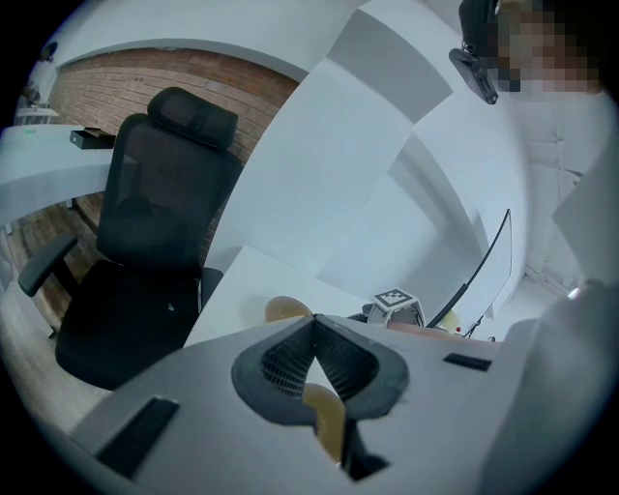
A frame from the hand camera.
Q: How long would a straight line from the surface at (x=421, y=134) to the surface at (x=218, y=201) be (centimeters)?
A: 86.3 cm
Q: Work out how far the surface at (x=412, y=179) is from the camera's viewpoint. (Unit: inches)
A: About 25.5 in from the camera.
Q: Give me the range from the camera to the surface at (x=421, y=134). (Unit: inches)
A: 16.8 in, roughly.
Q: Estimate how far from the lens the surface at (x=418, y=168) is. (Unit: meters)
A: The surface at (x=418, y=168) sits about 0.621 m away.
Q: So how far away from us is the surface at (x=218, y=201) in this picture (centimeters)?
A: Depth: 50.1 cm.
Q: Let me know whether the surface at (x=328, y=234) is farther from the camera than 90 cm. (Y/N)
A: N
